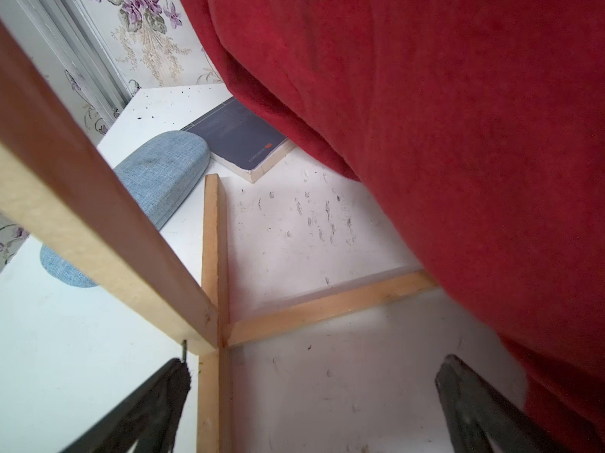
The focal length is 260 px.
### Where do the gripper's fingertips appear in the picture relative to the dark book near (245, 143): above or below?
below

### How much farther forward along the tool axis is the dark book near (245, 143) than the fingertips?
21.6 centimetres

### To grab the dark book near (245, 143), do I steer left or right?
left

